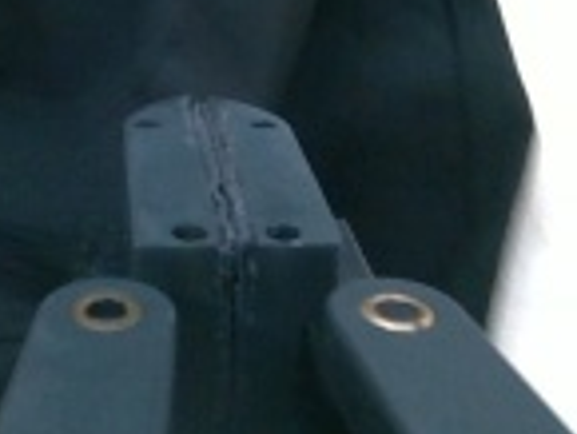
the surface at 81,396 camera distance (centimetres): 6.2
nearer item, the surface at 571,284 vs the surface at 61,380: surface at 61,380
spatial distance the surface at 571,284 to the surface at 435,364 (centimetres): 16.3
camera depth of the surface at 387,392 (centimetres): 6.6
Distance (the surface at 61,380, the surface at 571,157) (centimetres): 20.5
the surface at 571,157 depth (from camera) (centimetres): 24.5
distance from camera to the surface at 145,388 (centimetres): 6.3
